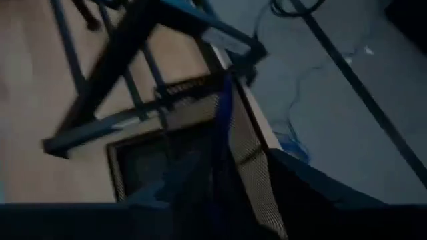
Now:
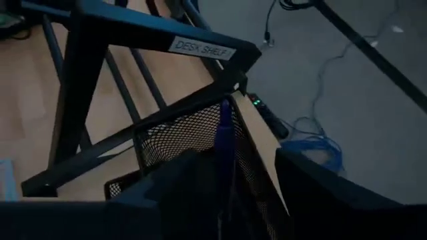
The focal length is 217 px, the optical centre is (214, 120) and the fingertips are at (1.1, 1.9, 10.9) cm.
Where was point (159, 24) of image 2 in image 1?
[200, 14]
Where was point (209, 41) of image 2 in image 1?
[233, 35]
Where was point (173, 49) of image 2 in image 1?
[205, 37]
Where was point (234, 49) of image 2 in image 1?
[249, 46]
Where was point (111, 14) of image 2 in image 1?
[169, 0]
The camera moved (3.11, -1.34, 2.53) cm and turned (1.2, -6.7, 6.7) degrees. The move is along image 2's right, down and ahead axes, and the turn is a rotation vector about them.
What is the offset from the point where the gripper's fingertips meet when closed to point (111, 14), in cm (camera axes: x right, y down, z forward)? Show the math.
Match in image 1: (169, 0)
Lens distortion: small
Corrected for the turn = (169, 0) rotated by (-1.2, 6.7, -6.7) degrees = (182, 13)
Disparity in x = 182 - 111 = 71 px
Pixels from centre = 182 - 214 = -32 px
Depth = (focal length · move right - pixels from centre · move ahead) / disparity = (217 · 3.11 - (-32) · 2.53) / 71 = (674.87 - (-80.96)) / 71 = 755.83 / 71 = 10.6 cm
Right of the camera = (x - centre x) · depth / focal length = (111 - 214) · 10.6 / 217 = -5.0 cm
Down from the camera = (y - centre y) · depth / focal length = (14 - 120) · 10.6 / 217 = -5.2 cm
From the fingertips = (right, down, depth) - fingertips = (-5.0, -5.2, 10.6) - (1.1, 1.9, 10.9) = (-6.1, -7.1, -0.3) cm
Between the fingers? no
